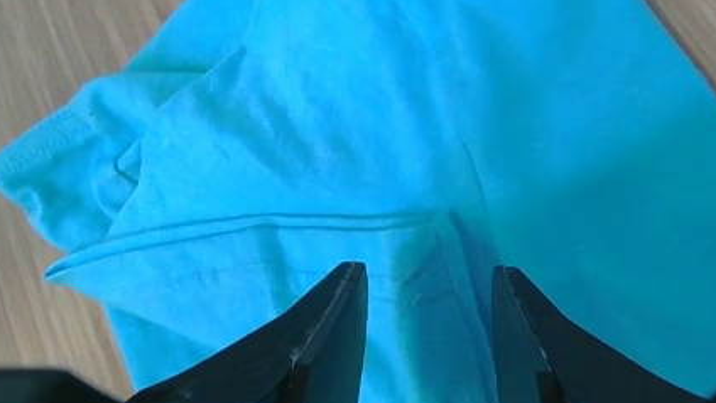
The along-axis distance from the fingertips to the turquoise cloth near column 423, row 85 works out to 0.059 metres.
